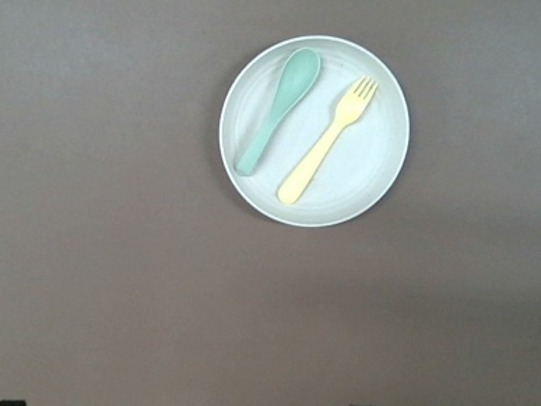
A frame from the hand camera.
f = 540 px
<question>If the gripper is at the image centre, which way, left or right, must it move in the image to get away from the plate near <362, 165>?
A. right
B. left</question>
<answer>B</answer>
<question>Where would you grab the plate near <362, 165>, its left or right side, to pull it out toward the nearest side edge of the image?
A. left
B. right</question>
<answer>B</answer>
